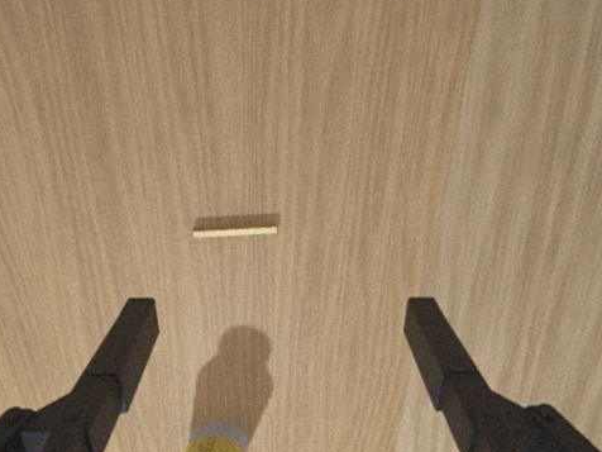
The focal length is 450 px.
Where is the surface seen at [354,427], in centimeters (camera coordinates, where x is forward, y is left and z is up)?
(36.6, -4.4, -16.8)

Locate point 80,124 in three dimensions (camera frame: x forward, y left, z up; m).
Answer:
(0.263, 0.131, 0.059)

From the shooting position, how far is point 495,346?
0.333 m

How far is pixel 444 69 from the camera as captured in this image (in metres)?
0.250

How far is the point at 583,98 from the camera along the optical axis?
259mm

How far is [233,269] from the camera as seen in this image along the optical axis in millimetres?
303

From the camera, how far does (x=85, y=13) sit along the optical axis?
238mm

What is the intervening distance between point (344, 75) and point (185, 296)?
18.1 centimetres

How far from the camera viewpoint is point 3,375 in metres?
0.345

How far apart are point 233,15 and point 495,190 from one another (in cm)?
18.5

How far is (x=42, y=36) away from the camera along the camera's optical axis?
0.796 feet

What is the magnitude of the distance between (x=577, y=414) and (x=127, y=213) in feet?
1.247

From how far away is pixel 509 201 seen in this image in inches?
11.23

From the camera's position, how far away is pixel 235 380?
1.134ft

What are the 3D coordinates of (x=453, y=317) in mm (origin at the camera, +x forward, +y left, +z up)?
(322, -109, -66)
